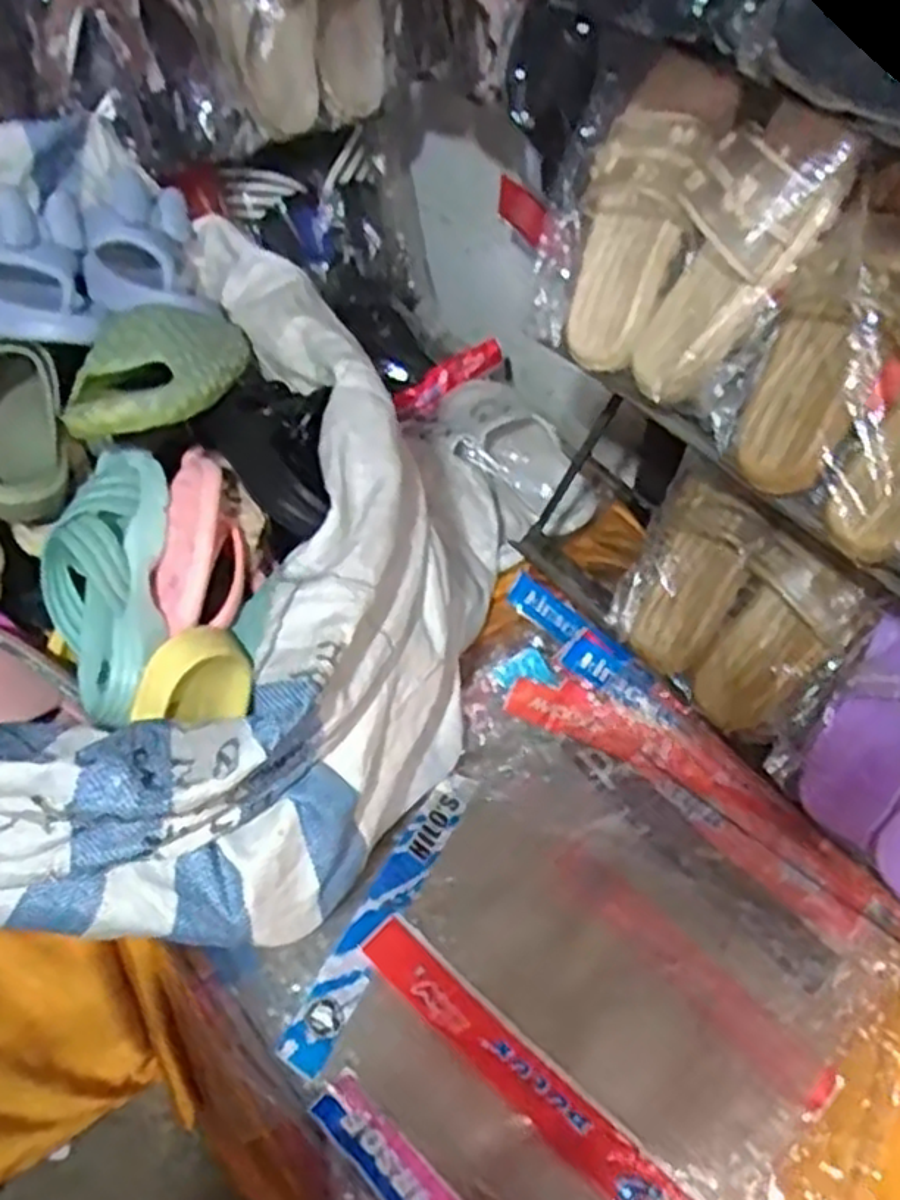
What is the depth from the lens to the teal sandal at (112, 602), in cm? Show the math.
Opposite edges: (106, 449), (103, 727)
Actual span across the view ≈ 22.7 cm
Span in the image = √((106 − 103)² + (727 − 449)²) = 278 px
Focal length ≈ 900 px
Depth = focal length × actual span / span in the image = 900 × 22.7 / 278 = 73.5 cm
